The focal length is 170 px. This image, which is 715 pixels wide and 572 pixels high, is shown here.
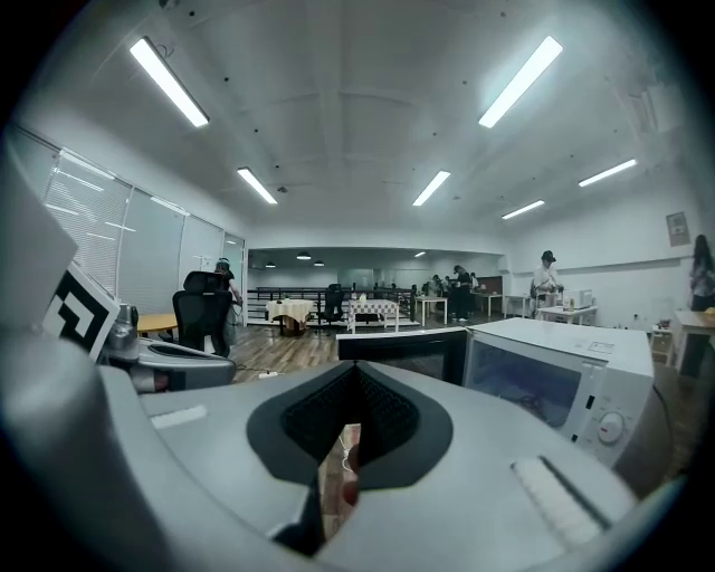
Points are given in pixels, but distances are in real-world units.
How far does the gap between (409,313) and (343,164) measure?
14.081 feet

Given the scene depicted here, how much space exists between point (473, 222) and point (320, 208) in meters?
4.604

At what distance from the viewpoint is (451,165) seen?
9.325 ft

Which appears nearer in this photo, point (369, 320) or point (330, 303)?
point (330, 303)

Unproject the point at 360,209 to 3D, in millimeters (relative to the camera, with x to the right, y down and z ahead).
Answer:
(60, -1915, 4421)

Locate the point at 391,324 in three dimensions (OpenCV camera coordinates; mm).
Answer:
(877, 1179, 4307)

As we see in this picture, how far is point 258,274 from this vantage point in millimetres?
5314

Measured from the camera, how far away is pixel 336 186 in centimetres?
390.8

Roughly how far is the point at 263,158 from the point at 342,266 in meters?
3.658

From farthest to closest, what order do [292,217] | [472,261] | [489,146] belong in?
[472,261] → [292,217] → [489,146]

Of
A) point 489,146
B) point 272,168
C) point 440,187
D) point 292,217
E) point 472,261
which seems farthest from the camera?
point 472,261

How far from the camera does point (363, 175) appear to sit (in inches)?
138.54

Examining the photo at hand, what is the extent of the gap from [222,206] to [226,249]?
3.528 ft

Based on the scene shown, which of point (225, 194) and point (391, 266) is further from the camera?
point (391, 266)

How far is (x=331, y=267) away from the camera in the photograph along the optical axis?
541.2cm

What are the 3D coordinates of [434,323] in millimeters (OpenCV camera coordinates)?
(2083, 1204, 4341)

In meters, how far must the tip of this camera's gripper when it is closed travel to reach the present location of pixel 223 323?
1.650

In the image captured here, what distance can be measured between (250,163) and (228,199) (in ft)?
4.059

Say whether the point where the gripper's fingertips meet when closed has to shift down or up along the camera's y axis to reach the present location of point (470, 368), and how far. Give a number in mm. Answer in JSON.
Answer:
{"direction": "down", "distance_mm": 200}

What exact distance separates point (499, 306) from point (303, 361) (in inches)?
239.84

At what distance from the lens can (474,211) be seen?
4398mm

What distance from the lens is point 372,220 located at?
4467mm

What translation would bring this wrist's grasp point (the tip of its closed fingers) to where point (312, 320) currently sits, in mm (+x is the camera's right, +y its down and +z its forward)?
(-1247, 1056, 4372)

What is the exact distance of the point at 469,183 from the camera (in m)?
3.235

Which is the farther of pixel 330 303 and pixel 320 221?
pixel 320 221

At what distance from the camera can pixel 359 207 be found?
441.1 centimetres

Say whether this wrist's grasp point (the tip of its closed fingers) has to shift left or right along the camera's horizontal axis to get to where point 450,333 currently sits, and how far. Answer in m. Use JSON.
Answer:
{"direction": "right", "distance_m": 0.255}
